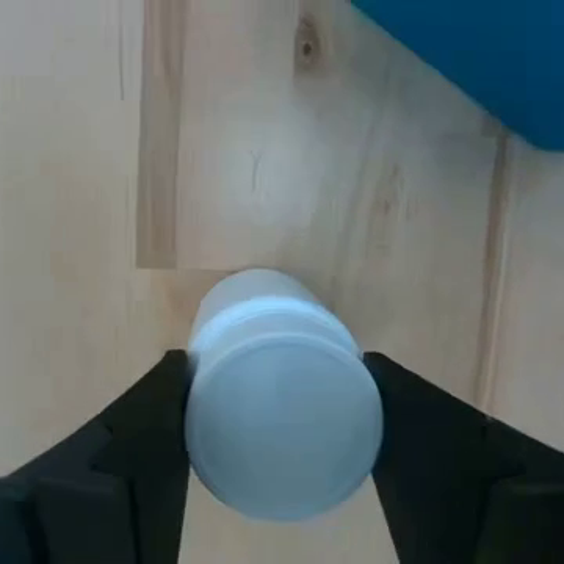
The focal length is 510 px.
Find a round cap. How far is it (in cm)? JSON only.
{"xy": [201, 422], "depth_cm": 8.8}
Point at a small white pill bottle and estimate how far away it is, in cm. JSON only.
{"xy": [276, 398], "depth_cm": 8.7}
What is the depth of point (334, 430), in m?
0.088
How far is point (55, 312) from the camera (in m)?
0.162
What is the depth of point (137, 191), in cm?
16.3
